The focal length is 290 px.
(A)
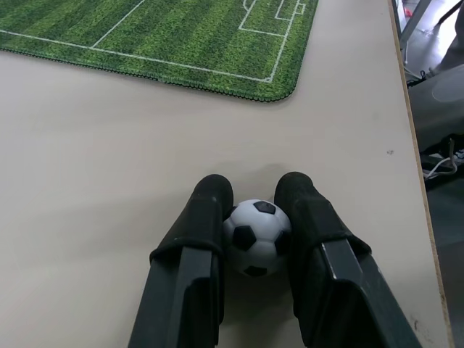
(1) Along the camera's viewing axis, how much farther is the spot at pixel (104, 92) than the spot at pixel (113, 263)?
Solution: 5.6 cm
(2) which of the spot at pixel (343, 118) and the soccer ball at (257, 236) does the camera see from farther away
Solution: the spot at pixel (343, 118)
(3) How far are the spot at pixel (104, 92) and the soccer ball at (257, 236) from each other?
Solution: 12.1 cm
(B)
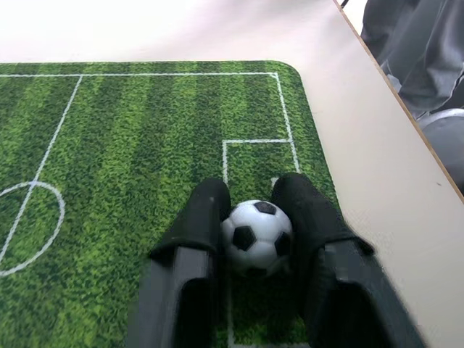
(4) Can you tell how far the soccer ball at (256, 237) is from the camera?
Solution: 7.4 cm
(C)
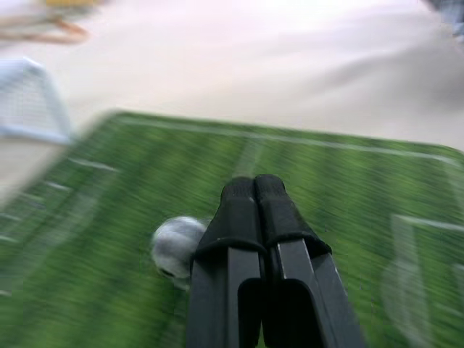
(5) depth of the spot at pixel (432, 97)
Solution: 21.2 cm
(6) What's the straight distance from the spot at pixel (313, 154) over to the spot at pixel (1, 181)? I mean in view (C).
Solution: 19.4 cm
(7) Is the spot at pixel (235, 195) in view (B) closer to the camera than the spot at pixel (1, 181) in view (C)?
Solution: yes
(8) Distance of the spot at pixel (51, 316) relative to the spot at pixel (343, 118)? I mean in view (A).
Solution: 13.6 cm
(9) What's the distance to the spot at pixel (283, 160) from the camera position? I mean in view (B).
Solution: 11.6 cm
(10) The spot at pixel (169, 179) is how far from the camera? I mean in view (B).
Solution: 11.1 cm
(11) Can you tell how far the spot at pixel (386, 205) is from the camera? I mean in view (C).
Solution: 13.7 cm
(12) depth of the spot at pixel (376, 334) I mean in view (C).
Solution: 9.7 cm
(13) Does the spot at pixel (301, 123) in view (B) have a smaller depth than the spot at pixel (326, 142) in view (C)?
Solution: yes
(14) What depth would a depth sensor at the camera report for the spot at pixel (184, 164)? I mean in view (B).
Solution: 11.4 cm
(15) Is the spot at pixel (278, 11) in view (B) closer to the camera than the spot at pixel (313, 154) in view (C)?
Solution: no
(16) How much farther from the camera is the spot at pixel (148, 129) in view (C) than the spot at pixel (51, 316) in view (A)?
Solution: 12.0 cm
